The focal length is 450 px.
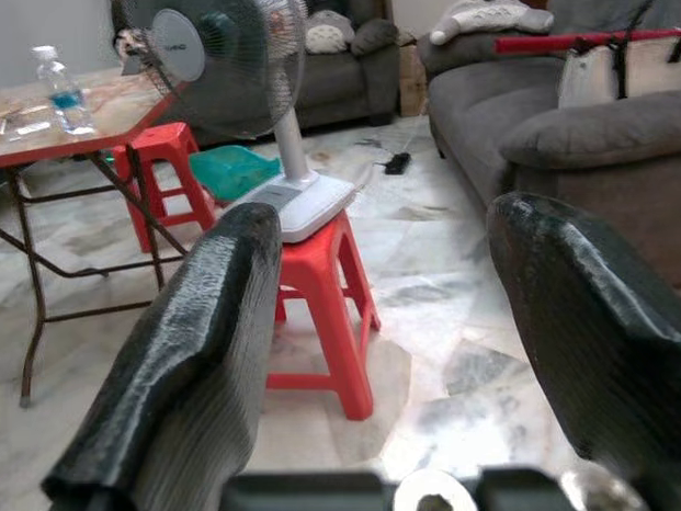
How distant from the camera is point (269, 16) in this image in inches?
27.70

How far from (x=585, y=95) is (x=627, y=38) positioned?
0.470 feet

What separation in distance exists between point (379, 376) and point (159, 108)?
31.53 inches

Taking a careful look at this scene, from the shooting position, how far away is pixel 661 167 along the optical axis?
2.928 ft

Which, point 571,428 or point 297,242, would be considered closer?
point 571,428

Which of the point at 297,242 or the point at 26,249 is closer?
the point at 297,242

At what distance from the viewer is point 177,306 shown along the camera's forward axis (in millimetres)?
61

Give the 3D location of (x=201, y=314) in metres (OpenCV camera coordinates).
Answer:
(-0.019, 0.008, 0.059)

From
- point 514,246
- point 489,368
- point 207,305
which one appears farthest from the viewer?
point 489,368

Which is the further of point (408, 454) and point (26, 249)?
point (26, 249)

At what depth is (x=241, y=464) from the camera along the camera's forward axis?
0.07 meters

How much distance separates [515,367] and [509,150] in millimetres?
522

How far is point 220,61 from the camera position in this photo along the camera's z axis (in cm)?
73.5

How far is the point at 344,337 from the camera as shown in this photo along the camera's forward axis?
948mm

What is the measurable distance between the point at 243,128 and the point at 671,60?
3.265 feet

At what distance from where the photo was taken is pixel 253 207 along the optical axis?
0.09 metres

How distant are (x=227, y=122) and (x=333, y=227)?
0.974 feet

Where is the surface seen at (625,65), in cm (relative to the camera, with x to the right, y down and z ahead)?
(66.8, -44.6, 103.1)

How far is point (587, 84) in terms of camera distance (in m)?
1.07

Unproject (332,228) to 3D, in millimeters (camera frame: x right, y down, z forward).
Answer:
(-17, -57, 940)

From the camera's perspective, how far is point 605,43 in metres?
1.03

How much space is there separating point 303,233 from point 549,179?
53.0cm

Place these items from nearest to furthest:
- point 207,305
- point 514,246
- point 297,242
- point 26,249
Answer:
point 207,305 → point 514,246 → point 297,242 → point 26,249
